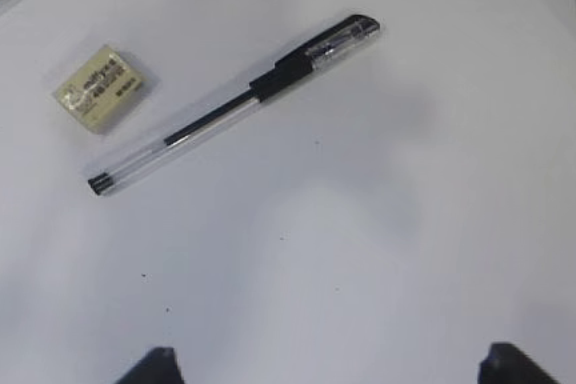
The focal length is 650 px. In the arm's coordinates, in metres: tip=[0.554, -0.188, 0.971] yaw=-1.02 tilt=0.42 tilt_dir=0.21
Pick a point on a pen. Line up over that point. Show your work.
Pen: pixel (338, 42)
Spot straight below the gripper: (263, 271)
Gap right in the image ≈ 0.036 m
Gap up in the image ≈ 0.107 m
Image right, in the arm's axes = (cos(yaw), sin(yaw)) = (cos(-1.02), sin(-1.02)) = (0.523, -0.852)
Image up, in the arm's axes = (-sin(yaw), cos(yaw)) = (0.852, 0.523)
Move = gap right · image right + gap up · image up = 0.036 · (0.523, -0.852) + 0.107 · (0.852, 0.523) = (0.110, 0.025) m
Target = tip + move = (0.554, -0.188) + (0.110, 0.025) = (0.664, -0.163) m
Distance to move = √(0.110² + 0.025²) = 0.113 m
Already lined up (within 0.02 m)? 0.113 ≥ 0.02, so no
